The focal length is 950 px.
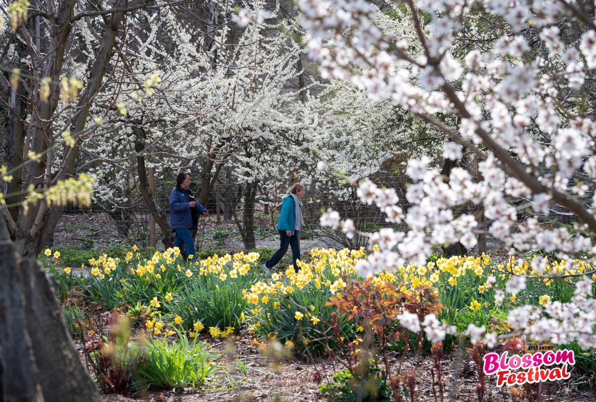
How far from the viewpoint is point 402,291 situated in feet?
20.7

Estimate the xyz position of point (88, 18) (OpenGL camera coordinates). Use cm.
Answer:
(-229, 200, -1038)

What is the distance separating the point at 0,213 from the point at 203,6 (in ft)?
53.3

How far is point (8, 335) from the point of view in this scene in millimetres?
2770

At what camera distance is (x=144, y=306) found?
8797 mm

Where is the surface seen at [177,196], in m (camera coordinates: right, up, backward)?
(-1.83, 0.06, -14.41)

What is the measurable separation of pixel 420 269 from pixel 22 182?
5.25 meters

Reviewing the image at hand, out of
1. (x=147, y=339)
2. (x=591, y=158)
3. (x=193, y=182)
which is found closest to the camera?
(x=591, y=158)

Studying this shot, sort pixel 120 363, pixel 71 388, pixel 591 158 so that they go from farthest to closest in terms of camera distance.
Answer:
pixel 120 363 → pixel 591 158 → pixel 71 388

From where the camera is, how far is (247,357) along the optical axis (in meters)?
7.57

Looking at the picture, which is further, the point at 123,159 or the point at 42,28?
the point at 42,28

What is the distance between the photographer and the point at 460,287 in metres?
8.48

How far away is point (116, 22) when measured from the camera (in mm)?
8805

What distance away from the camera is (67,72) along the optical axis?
38.8 ft

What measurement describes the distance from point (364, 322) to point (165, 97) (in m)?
4.89

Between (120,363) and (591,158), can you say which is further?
(120,363)

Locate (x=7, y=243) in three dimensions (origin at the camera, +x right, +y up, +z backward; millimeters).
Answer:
(-895, -130, -2922)

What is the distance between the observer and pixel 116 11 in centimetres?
762

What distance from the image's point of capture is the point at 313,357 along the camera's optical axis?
7.48 m

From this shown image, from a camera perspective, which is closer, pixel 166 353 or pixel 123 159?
pixel 166 353

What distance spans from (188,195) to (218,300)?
21.5ft

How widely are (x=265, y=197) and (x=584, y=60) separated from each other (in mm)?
15431

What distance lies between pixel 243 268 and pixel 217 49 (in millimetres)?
10267
